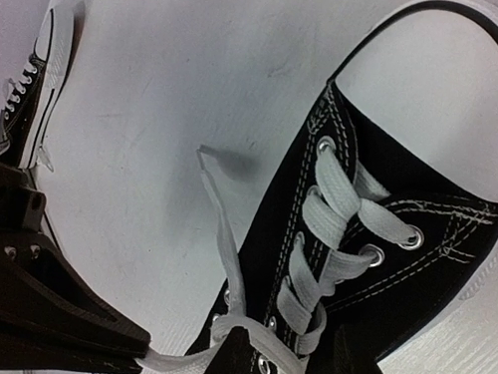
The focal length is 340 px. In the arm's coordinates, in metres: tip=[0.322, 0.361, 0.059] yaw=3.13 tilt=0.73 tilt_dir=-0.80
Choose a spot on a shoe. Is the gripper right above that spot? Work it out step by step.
Shoe: at (32, 97)
Where the gripper would land: (325, 318)
Error right in the image ≈ -0.391 m
Error up in the image ≈ 0.140 m
Image right, in the arm's axes = (cos(yaw), sin(yaw)) = (cos(3.13), sin(3.13)) = (-1.000, 0.012)
Image up, in the arm's axes = (-sin(yaw), cos(yaw)) = (-0.012, -1.000)
Move = error right × image right + error up × image up = -0.391 × (-1.000, 0.012) + 0.140 × (-0.012, -1.000) = (0.389, -0.145) m
Goal = tip + move = (0.322, 0.361) + (0.389, -0.145) = (0.711, 0.216) m
Distance to move = √(0.389² + (-0.145)²) = 0.415 m
Lined up (within 0.02 m)? 0.415 ≥ 0.02, so no
